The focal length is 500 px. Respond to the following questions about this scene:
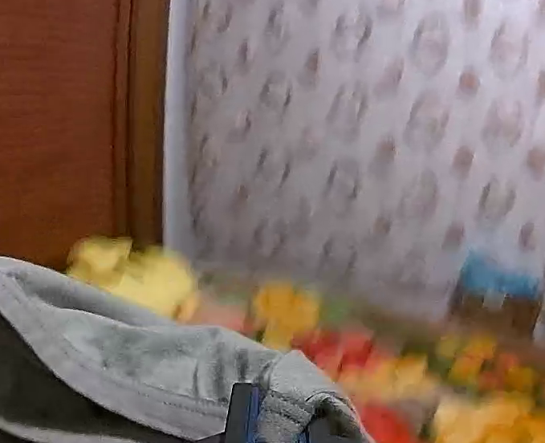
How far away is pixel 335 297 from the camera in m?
1.479

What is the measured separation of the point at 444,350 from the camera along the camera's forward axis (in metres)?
1.203

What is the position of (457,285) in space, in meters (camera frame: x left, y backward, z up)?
(-0.752, -1.945, -0.248)

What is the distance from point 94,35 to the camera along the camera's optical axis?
1.145 metres

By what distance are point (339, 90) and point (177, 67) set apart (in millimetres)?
801

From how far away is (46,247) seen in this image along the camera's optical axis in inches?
43.32

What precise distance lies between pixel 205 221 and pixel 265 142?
503 mm

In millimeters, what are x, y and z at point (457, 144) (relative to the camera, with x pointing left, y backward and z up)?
(-724, -1874, 316)

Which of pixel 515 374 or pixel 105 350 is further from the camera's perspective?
pixel 515 374

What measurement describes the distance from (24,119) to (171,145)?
1.411 meters

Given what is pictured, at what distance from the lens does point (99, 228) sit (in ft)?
4.188

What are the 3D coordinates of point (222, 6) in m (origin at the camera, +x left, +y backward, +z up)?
(0.225, -2.156, 0.994)

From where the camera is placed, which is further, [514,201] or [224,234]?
[224,234]

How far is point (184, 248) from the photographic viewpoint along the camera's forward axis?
2.510 meters

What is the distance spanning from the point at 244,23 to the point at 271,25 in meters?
0.133

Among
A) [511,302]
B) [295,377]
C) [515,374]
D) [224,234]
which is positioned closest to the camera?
[295,377]

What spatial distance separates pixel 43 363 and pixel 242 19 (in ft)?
7.252

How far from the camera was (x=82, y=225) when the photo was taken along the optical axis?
1.215 m

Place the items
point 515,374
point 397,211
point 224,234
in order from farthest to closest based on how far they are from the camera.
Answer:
1. point 224,234
2. point 397,211
3. point 515,374

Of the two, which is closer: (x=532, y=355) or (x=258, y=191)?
(x=532, y=355)

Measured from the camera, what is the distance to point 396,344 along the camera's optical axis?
123.0 centimetres

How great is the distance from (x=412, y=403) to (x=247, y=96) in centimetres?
158.5

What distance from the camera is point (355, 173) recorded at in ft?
6.760
